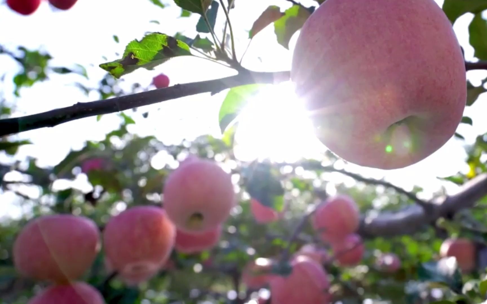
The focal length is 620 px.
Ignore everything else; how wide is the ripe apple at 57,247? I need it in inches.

I'd put it at 3.2 inches.

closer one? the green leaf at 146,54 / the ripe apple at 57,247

Pretty sure it's the green leaf.

